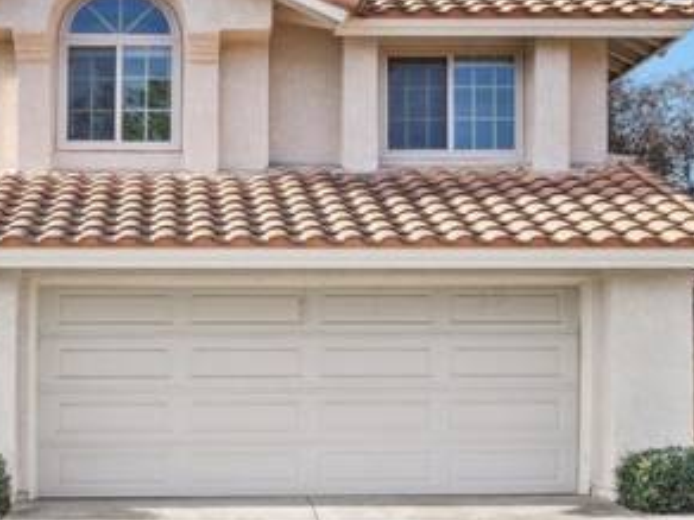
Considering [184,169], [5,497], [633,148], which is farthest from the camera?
[633,148]

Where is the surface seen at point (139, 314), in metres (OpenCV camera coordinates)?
(-2.04, 0.53, 12.28)

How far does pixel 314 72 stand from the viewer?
1373cm

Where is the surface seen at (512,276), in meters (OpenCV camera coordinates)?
(1.60, 0.15, 12.45)

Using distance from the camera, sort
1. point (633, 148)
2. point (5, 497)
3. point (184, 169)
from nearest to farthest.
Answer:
point (5, 497) < point (184, 169) < point (633, 148)

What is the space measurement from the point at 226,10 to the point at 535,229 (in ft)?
13.0

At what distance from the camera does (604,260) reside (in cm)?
1177

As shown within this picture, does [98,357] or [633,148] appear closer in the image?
[98,357]

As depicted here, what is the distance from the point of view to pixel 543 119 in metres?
13.8

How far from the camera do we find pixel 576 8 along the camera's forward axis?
13.5 meters

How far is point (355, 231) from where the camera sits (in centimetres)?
1167

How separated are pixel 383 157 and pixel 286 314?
2.36 m

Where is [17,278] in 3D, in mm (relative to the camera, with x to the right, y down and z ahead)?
(-3055, 174, 11560)

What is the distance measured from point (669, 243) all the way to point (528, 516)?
2791 millimetres

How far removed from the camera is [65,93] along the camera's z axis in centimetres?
1322

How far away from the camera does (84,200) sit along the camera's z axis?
40.2 ft

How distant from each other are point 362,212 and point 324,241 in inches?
33.4

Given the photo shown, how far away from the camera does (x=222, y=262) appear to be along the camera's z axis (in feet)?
37.4

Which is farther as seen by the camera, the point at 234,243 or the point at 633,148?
the point at 633,148

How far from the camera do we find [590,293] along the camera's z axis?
41.3 ft

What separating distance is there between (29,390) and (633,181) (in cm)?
657

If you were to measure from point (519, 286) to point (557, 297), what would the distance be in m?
0.41
